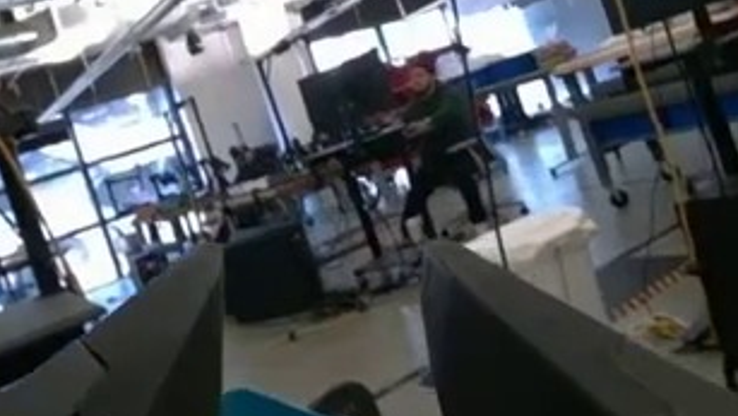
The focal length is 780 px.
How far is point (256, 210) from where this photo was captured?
521.1cm

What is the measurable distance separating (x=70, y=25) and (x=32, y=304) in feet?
13.79

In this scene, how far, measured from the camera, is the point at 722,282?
239.6 cm

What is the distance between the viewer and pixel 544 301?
0.09 m

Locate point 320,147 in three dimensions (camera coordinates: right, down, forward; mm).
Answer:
(-321, -388, 4953)

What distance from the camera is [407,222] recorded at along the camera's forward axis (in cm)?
505.4

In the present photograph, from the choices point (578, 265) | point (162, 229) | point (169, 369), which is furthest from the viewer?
point (162, 229)

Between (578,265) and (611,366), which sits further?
(578,265)

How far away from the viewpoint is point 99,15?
202.26 inches

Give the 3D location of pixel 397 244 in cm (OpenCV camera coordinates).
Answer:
(16.4, 22.3, 514.9)

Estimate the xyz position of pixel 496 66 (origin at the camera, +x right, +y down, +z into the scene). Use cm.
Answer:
(81.4, -93.8, 519.2)

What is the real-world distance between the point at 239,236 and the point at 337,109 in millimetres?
1041

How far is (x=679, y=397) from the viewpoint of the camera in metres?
0.07

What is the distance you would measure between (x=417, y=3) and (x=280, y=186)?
1679mm

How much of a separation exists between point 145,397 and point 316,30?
556.3 centimetres

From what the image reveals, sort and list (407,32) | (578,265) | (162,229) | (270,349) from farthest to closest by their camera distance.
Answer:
(407,32)
(162,229)
(270,349)
(578,265)

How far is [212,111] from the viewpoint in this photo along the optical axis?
17.421 ft

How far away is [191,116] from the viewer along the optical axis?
17.320 feet

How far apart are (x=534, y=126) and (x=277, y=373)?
2422mm

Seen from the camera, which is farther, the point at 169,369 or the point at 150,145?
the point at 150,145

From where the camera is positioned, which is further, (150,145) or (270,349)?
(150,145)

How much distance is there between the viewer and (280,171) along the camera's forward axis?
5227 millimetres

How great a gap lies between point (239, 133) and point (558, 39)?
2244 mm
